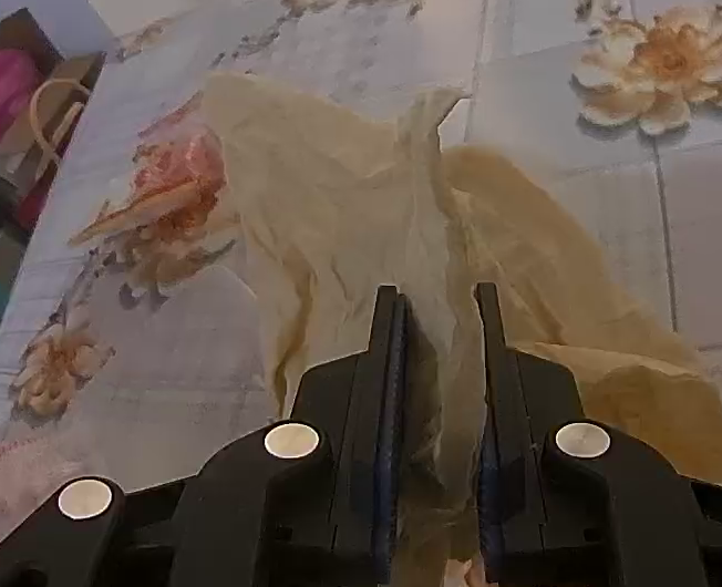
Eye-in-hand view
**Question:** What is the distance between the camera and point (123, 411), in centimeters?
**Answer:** It's roughly 33.7 cm from the lens.

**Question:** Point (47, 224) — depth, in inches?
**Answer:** It's roughly 19.9 in from the lens.

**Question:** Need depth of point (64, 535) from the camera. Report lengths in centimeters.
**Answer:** It's roughly 6.6 cm from the lens.

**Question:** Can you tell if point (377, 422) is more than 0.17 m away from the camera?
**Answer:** No

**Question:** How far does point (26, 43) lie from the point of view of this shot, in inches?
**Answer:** The camera is 45.6 in from point (26, 43).

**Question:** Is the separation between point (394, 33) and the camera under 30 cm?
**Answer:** No

